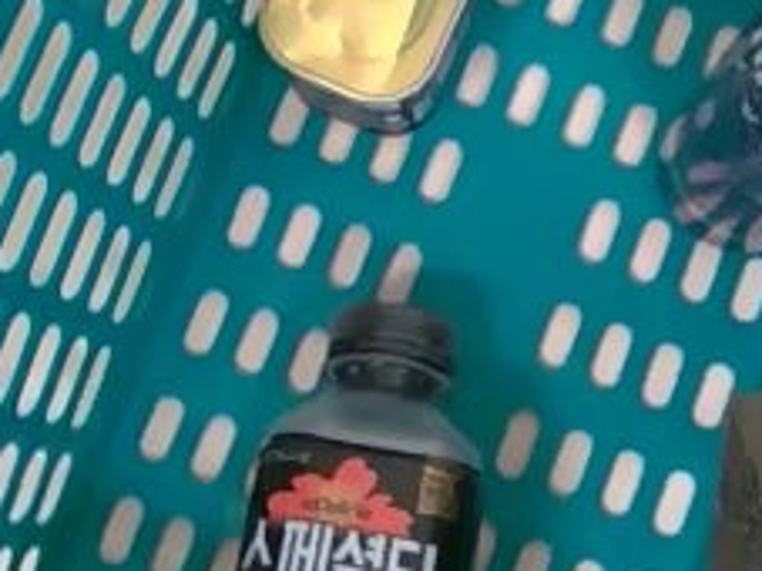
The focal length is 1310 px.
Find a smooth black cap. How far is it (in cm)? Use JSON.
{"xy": [367, 330], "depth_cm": 38.5}
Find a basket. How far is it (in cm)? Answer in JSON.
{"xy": [38, 196], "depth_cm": 32.7}
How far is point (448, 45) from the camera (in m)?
0.392
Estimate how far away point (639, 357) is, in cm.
42.6
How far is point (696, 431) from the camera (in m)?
0.424
